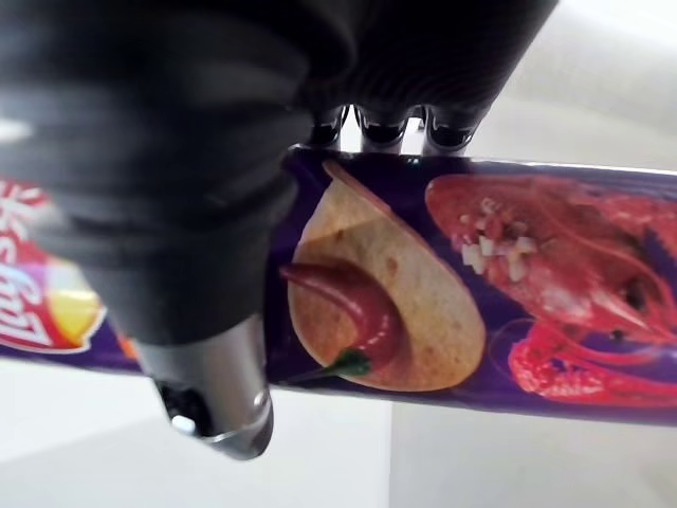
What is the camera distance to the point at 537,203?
0.083 metres

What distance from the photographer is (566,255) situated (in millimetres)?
82

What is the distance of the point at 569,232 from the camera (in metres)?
0.082

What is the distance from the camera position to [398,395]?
0.090m

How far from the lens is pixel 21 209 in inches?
3.25

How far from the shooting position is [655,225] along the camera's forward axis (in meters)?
0.080

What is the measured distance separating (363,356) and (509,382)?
40 mm

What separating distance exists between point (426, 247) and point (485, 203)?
18 mm

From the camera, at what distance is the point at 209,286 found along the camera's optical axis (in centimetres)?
5.7

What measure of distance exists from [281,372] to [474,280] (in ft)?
0.190

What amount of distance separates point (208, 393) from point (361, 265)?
47mm

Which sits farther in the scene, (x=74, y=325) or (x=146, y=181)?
(x=74, y=325)

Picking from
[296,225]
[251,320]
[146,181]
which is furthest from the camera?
[296,225]

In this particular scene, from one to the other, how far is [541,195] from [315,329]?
6.8 cm

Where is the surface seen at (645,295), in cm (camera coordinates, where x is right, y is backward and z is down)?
(8.0, -8.1, 0.7)

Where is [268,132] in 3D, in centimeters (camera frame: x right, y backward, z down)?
(-1.0, -5.0, -2.1)

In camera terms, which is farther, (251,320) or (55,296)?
(55,296)

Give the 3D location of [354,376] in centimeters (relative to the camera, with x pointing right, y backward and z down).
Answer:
(0.7, -8.9, 3.0)

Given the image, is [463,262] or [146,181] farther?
[463,262]

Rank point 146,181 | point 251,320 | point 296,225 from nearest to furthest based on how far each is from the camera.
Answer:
point 146,181 → point 251,320 → point 296,225

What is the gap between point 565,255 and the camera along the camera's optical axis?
82 mm

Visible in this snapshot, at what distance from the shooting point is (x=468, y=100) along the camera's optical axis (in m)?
0.070
